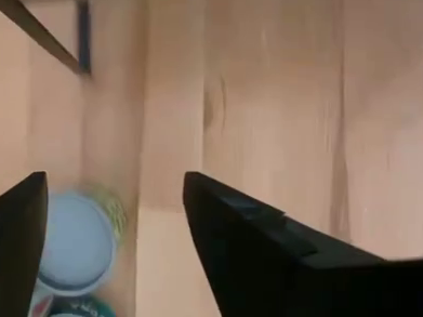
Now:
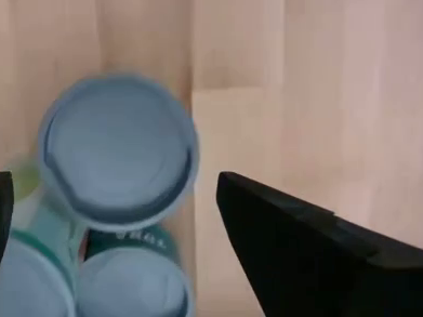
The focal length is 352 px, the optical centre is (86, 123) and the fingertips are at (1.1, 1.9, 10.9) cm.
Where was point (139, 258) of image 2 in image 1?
out of view
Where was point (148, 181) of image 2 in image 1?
[88, 265]
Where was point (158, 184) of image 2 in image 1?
[94, 268]
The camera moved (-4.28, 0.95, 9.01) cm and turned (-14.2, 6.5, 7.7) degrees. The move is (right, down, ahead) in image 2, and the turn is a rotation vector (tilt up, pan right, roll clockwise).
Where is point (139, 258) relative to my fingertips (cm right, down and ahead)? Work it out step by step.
In image 1: out of view, so can't triangulate
Depth ≈ 17.6 cm
Right of the camera = (x − centre x) × depth / focal length = (139 − 86) × 17.6 / 352 = 2.7 cm
Down from the camera = (y − centre y) × depth / focal length = (258 − 123) × 17.6 / 352 = 6.8 cm
From the fingertips = (right, down, depth) − fingertips = (2.7, 6.8, 17.6) − (1.1, 1.9, 10.9) = (1.6, 4.9, 6.7) cm
Would the fingertips close on that exact spot? no
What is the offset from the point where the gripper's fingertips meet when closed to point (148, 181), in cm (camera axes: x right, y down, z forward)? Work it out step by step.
In image 1: (88, 265)
Lens distortion: small
Without the rotation = (88, 265) rotated by (14.2, -6.5, -7.7) degrees = (61, 173)
Parallax in x = 61 − 148 = -87 px
Pixels from centre = 61 − 86 = -25 px
Depth = (focal length × move right − pixels from centre × move ahead) / parallax = (352 × (-4.28) − (-25) × 9.01) / (-87) = (-1506.56 − (-225.25)) / (-87) = -1281.31 / (-87) = 14.7 cm
Right of the camera = (x − centre x) × depth / focal length = (148 − 86) × 14.7 / 352 = 2.6 cm
Down from the camera = (y − centre y) × depth / focal length = (181 − 123) × 14.7 / 352 = 2.4 cm
From the fingertips = (right, down, depth) − fingertips = (2.6, 2.4, 14.7) − (1.1, 1.9, 10.9) = (1.5, 0.5, 3.8) cm
Would the fingertips close on that exact spot? no
